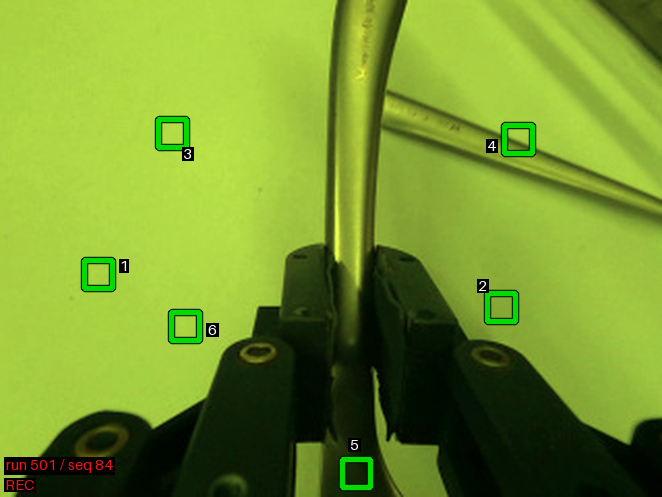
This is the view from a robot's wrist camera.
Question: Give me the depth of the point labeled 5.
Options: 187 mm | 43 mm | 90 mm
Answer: 90 mm

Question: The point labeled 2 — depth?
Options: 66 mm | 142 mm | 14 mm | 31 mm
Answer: 142 mm

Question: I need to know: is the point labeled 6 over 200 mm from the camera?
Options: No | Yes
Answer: No

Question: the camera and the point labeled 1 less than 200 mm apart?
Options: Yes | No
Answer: Yes

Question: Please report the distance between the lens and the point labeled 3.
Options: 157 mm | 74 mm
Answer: 157 mm

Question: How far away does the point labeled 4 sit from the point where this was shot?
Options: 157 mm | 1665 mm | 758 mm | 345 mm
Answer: 157 mm

